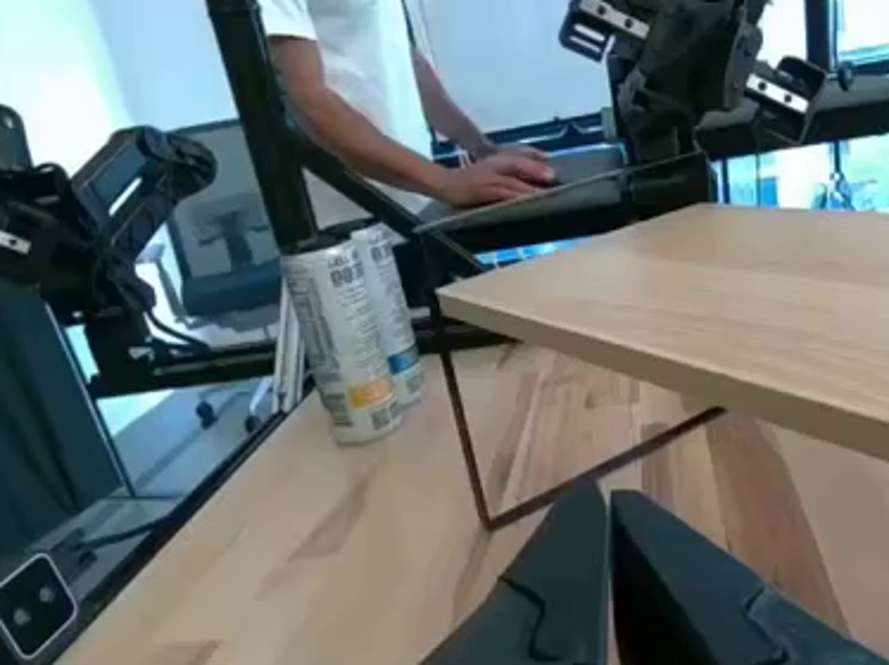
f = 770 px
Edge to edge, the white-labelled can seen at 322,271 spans 0.053 m.
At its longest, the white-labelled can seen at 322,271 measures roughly 0.158 m.
